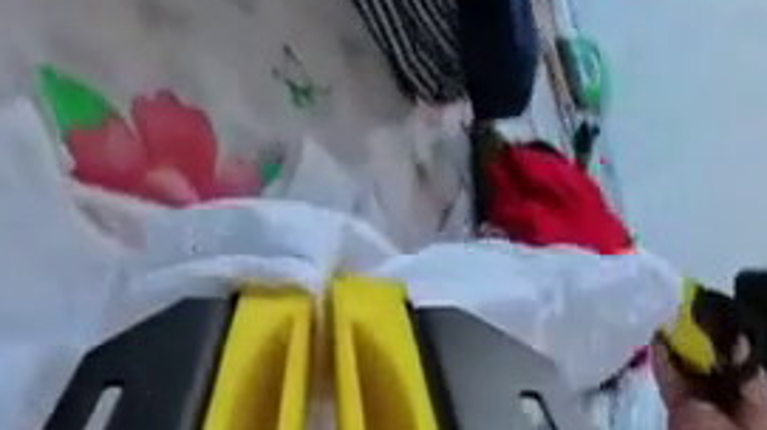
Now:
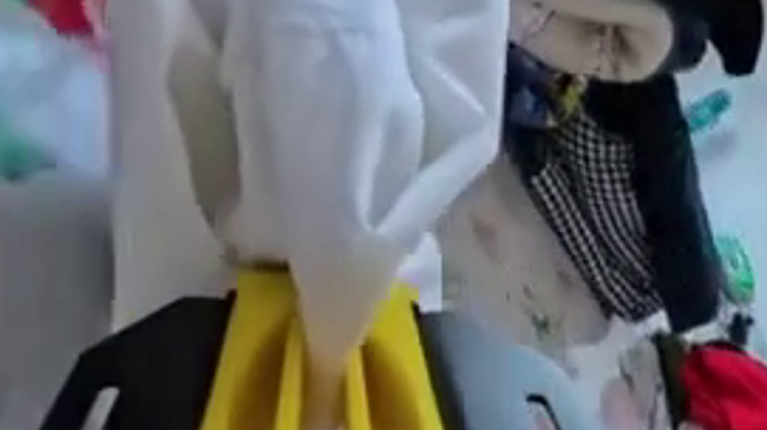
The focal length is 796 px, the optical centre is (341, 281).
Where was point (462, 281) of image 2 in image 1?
[186, 28]
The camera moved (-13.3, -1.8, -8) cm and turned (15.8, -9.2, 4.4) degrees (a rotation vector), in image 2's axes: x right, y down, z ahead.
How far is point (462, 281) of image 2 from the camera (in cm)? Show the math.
In image 1: (186, 28)
Lens distortion: too large to triangulate
Depth by eye: about 68.3 cm
